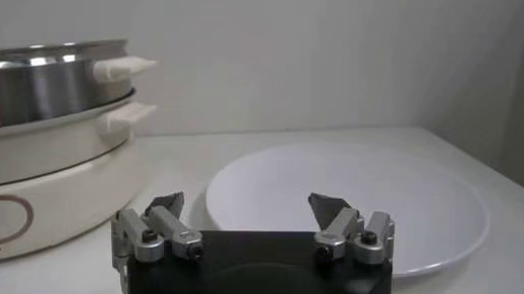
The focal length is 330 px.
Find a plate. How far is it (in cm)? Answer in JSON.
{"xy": [384, 180], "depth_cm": 46.3}
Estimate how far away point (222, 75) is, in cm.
71.1
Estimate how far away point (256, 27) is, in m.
0.68
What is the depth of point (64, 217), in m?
0.36
